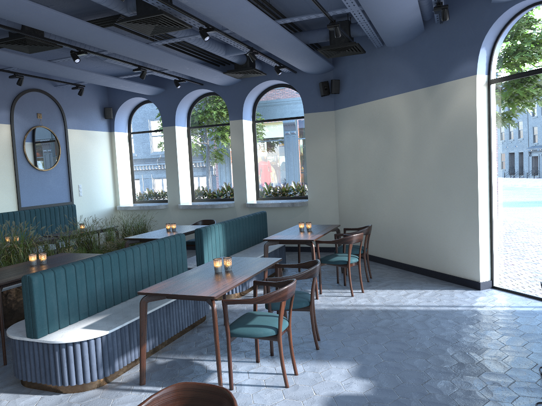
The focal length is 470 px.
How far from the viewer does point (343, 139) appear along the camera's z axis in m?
8.56

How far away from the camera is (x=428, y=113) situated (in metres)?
6.51

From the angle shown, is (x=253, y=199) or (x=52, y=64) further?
(x=253, y=199)

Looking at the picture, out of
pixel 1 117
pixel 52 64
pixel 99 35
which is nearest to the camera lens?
pixel 99 35

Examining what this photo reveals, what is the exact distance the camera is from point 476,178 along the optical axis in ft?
19.2

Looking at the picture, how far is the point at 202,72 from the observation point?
26.8 ft

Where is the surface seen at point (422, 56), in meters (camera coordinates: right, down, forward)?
(2.11, -2.04, 6.54)

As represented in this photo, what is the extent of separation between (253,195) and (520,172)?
5.49 meters

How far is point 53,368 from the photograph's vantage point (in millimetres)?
3632

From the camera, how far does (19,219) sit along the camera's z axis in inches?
327

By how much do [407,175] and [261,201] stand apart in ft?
11.7

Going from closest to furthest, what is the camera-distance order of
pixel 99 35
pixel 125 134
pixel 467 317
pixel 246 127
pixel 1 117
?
pixel 467 317 < pixel 99 35 < pixel 1 117 < pixel 246 127 < pixel 125 134

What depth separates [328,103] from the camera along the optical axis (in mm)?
8796

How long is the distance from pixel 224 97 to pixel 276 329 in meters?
6.83

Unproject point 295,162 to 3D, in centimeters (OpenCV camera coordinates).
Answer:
(50, -83, 965)

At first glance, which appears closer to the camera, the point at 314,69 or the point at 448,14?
the point at 448,14

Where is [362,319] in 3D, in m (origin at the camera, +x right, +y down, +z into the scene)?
(0.99, 1.25, 5.06)

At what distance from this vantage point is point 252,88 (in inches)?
367

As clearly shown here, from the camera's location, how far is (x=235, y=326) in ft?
11.8

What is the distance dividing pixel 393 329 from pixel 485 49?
355 centimetres

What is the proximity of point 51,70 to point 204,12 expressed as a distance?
3.58m

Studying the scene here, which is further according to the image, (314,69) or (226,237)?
(314,69)

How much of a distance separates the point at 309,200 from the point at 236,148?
1857 mm
